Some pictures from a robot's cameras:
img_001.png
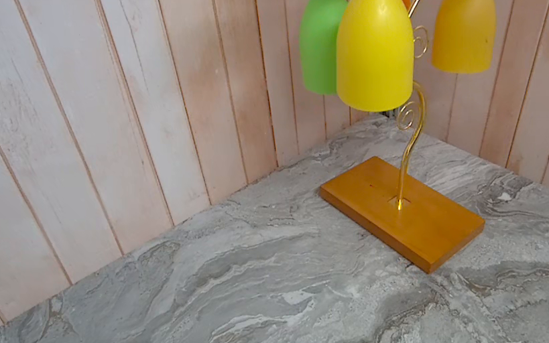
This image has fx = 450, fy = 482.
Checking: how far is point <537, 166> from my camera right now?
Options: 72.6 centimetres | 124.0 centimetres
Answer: 72.6 centimetres
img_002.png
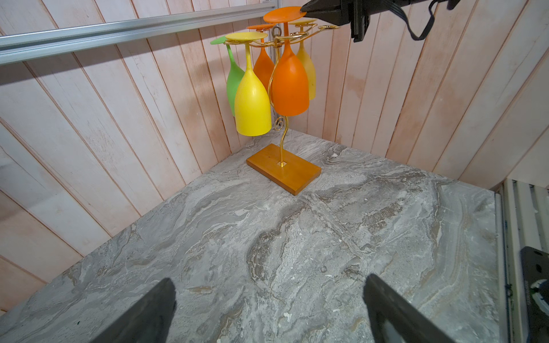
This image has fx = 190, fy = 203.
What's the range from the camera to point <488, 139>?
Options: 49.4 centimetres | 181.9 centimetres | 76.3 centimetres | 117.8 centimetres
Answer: 49.4 centimetres
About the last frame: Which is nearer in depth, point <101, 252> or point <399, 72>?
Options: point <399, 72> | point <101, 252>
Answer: point <101, 252>
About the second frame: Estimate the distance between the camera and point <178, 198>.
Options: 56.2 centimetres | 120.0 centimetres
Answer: 56.2 centimetres
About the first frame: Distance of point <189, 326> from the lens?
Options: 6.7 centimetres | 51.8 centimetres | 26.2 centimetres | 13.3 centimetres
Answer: 51.8 centimetres
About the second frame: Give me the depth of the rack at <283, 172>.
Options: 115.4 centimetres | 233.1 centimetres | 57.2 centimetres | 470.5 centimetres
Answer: 57.2 centimetres
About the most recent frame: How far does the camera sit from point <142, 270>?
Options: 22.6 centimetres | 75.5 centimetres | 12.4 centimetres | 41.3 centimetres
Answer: 41.3 centimetres
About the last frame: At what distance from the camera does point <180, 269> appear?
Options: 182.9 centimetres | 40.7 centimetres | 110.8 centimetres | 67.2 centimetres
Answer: 40.7 centimetres
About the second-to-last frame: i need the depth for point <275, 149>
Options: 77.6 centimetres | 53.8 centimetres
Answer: 77.6 centimetres
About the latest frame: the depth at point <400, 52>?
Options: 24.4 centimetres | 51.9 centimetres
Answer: 51.9 centimetres
